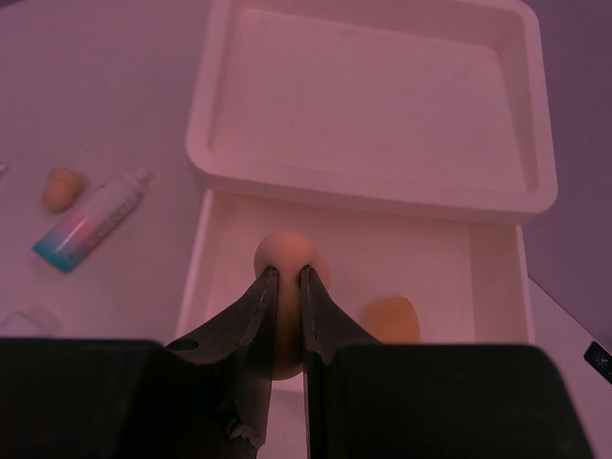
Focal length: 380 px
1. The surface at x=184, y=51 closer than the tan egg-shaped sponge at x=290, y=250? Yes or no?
no
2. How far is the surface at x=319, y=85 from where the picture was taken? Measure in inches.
11.8 in
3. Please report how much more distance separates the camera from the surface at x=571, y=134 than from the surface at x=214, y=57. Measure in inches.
4.3 in
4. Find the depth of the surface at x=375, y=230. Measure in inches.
13.3 in
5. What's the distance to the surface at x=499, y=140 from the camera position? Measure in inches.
12.0 in
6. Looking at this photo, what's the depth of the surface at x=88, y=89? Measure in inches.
22.1 in
